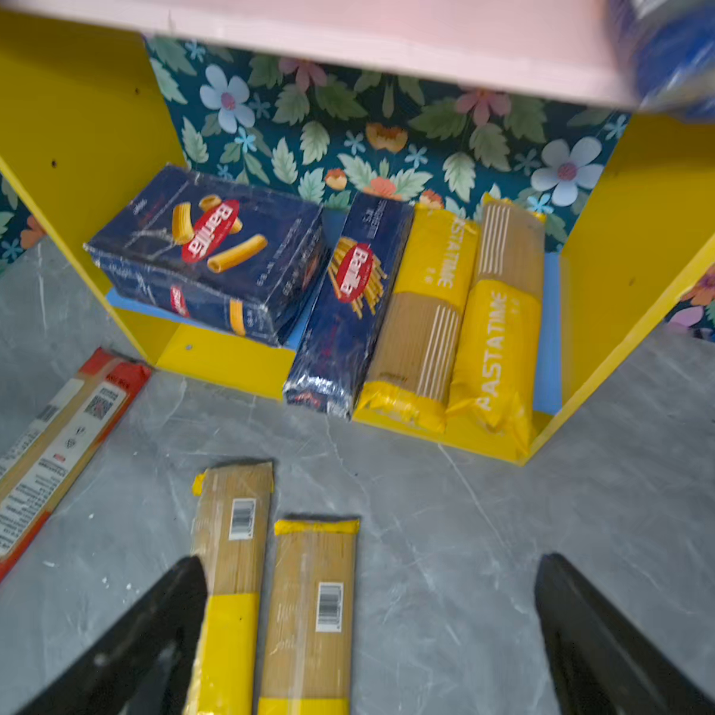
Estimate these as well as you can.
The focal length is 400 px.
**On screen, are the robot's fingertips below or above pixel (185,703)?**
Above.

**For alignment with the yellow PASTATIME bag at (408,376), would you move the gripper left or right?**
Right.

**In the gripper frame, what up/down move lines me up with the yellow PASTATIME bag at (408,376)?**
9cm down.

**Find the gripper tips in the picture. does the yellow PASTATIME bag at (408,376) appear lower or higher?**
Higher.

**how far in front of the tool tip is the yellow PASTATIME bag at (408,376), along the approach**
Approx. 24cm.

